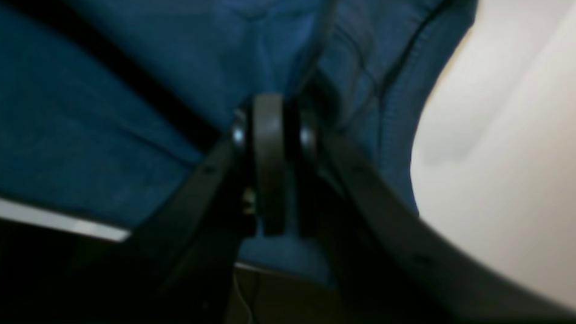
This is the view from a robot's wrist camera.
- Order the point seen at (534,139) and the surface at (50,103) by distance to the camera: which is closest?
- the surface at (50,103)
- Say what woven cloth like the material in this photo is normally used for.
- Cloth like this is normally used for making clothes or other sewn items.
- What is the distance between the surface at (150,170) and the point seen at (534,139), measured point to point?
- approx. 257 mm
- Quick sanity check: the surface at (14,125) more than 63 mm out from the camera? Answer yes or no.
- yes
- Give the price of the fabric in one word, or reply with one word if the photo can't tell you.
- Unknown
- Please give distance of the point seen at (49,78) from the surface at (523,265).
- approx. 320 mm
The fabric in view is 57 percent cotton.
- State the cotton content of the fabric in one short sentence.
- The fabric is 57 percent cotton.
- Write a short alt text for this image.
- A blurry close-up of crumpled dark blue fabric lying on a pale surface, with dark gripper fingers in front of it.
